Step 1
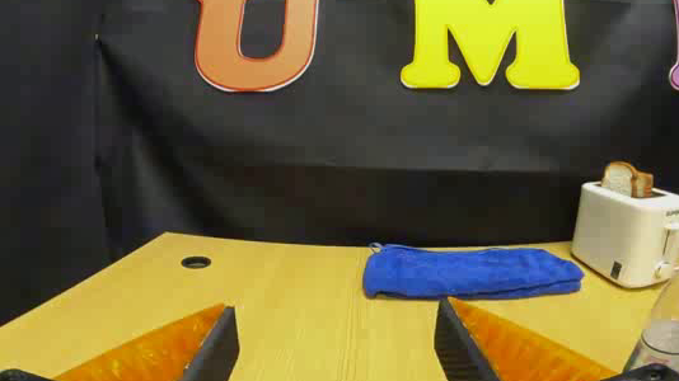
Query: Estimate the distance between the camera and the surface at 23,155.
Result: 63.1 cm
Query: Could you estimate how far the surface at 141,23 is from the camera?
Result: 75.8 cm
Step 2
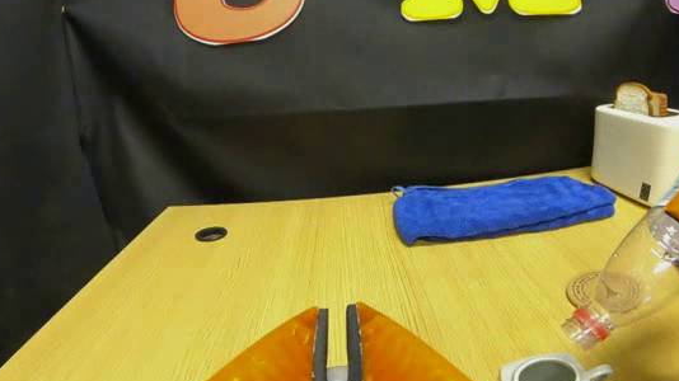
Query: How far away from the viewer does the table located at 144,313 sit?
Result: 40.7 cm
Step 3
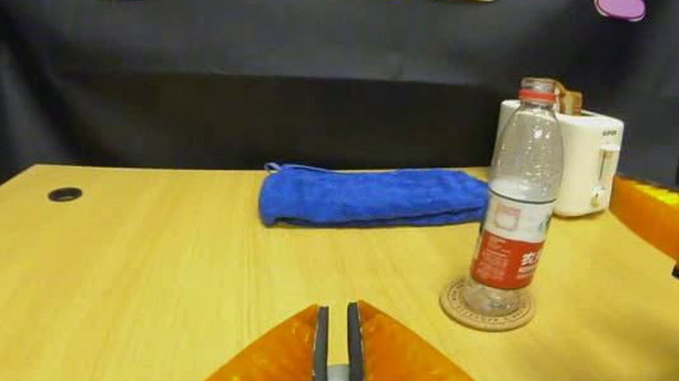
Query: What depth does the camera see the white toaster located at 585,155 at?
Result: 49.5 cm
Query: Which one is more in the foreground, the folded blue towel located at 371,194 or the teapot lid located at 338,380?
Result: the teapot lid
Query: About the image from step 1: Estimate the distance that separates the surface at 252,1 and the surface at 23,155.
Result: 59.8 cm
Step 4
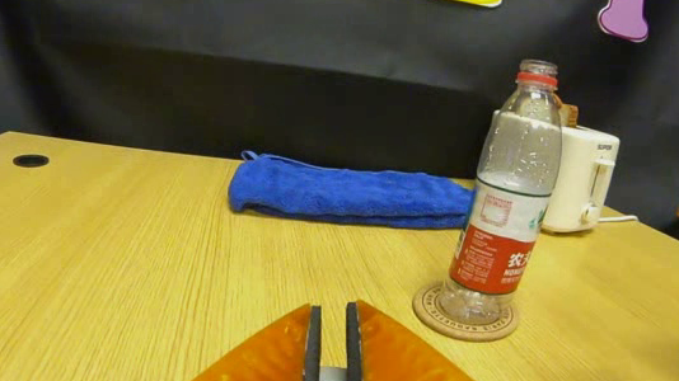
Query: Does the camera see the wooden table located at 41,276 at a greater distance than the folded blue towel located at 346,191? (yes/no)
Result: no
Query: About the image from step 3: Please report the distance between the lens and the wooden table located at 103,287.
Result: 32.4 cm
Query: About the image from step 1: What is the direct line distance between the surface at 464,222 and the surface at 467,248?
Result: 5.7 cm
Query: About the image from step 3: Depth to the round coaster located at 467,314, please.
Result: 33.3 cm
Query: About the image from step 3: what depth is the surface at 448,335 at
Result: 31.0 cm
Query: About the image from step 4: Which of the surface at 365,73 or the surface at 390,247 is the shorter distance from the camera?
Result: the surface at 390,247
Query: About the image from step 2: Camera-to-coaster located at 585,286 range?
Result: 39.4 cm
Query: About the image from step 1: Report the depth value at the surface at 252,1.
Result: 74.1 cm
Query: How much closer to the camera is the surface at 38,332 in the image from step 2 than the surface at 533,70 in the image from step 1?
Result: 31.2 cm
